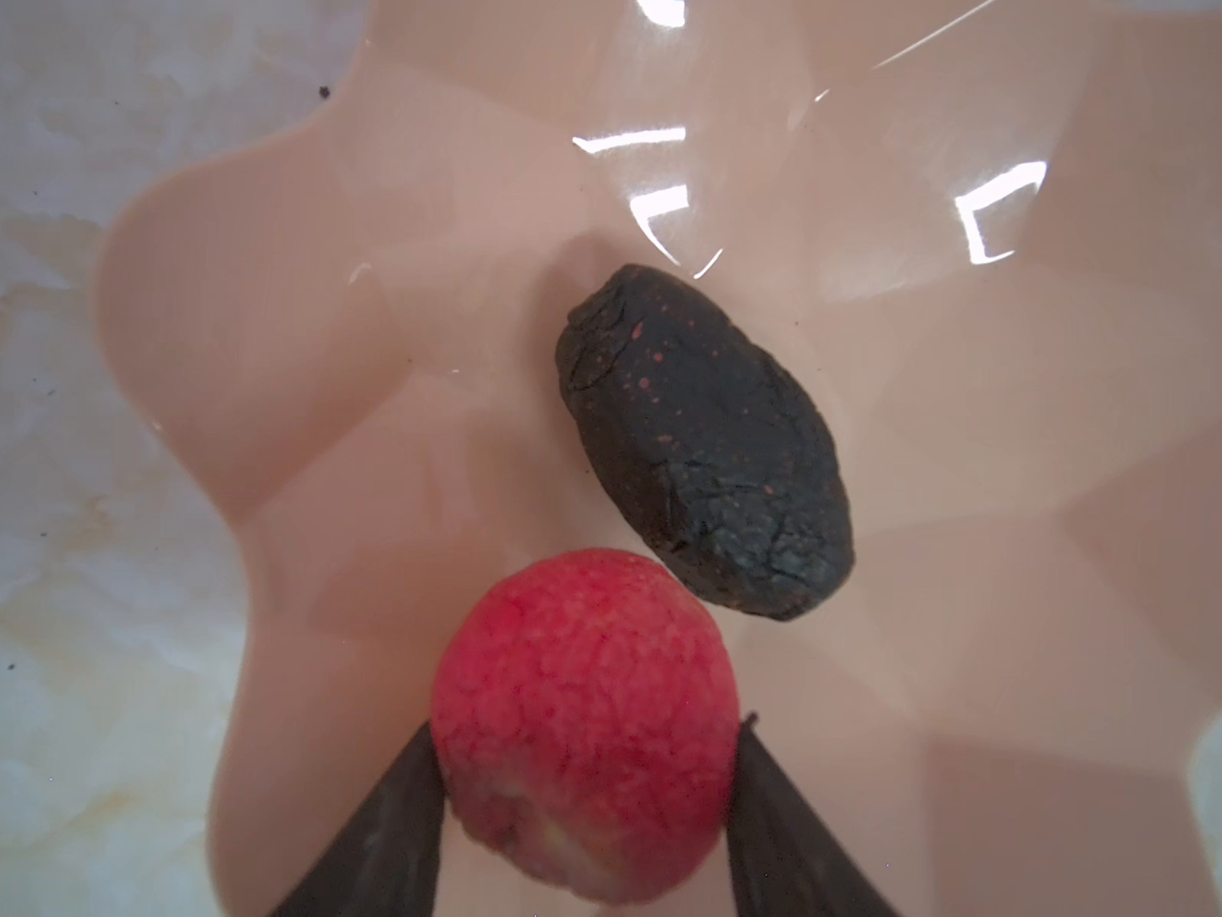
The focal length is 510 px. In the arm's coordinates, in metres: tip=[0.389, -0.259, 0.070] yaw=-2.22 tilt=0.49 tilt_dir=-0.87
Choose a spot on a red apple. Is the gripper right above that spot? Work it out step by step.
Red apple: at (585, 675)
Where the gripper would land: (577, 754)
Error right in the image ≈ -0.001 m
Error up in the image ≈ 0.019 m
Image right, in the arm's axes = (cos(yaw), sin(yaw)) = (cos(-2.22), sin(-2.22)) = (-0.605, -0.797)
Image up, in the arm's axes = (-sin(yaw), cos(yaw)) = (0.797, -0.605)
Move = error right × image right + error up × image up = -0.001 × (-0.605, -0.797) + 0.019 × (0.797, -0.605) = (0.016, -0.011) m
Target = tip + move = (0.389, -0.259) + (0.016, -0.011) = (0.405, -0.270) m
Length of the move = √(0.016² + (-0.011)²) = 0.019 m
Lined up (within 0.02 m)? 0.019 < 0.02, so yes
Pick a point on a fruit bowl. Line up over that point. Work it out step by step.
Fruit bowl: at (247, 333)
Where the gripper would land: (577, 754)
Error right in the image ≈ -0.060 m
Error up in the image ≈ 0.072 m
Image right, in the arm's axes = (cos(yaw), sin(yaw)) = (cos(-2.22), sin(-2.22)) = (-0.605, -0.797)
Image up, in the arm's axes = (-sin(yaw), cos(yaw)) = (0.797, -0.605)
Move = error right × image right + error up × image up = -0.060 × (-0.605, -0.797) + 0.072 × (0.797, -0.605) = (0.094, 0.004) m
Target = tip + move = (0.389, -0.259) + (0.094, 0.004) = (0.483, -0.255) m
Length of the move = √(0.094² + 0.004²) = 0.094 m
Already lined up (within 0.02 m)? 0.094 ≥ 0.02, so no
